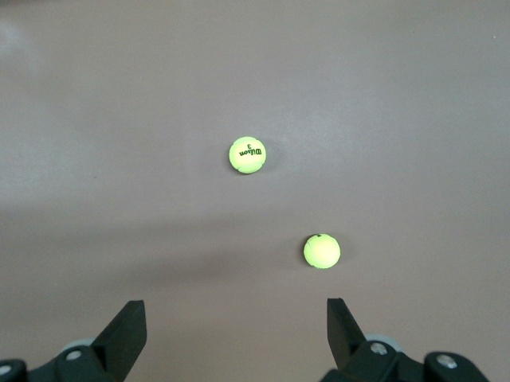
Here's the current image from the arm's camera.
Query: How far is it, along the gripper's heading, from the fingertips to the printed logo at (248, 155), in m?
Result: Close to 0.401 metres.
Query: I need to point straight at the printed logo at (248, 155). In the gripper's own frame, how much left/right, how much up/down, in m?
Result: You'd move 0.001 metres left and 0.080 metres up.
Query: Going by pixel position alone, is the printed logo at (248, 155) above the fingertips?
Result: Yes.
